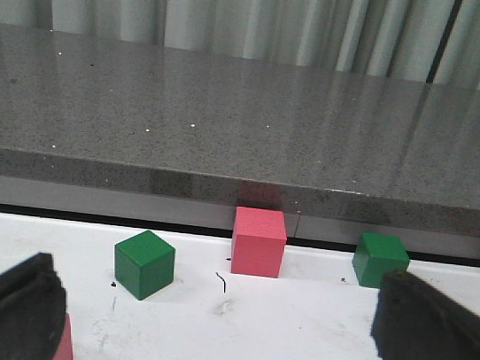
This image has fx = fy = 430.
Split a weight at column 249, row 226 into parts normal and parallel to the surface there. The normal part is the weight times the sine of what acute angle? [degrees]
around 90 deg

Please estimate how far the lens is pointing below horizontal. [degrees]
around 29 deg

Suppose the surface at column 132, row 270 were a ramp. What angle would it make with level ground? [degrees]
around 88 deg

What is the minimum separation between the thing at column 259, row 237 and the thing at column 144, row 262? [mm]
around 69 millimeters

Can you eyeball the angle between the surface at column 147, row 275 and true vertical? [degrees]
around 1 deg

